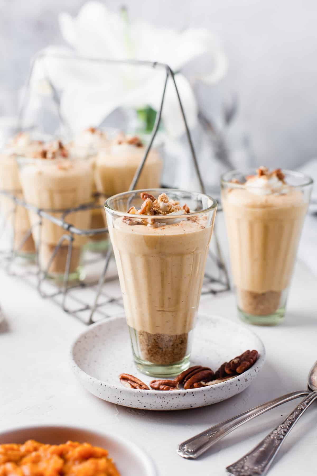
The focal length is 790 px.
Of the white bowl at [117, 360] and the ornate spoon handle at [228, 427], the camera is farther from the white bowl.
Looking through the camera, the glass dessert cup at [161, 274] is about 56.4 cm away.
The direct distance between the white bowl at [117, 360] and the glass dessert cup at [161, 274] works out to 8.8 cm.
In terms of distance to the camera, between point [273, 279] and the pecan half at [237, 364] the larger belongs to point [273, 279].
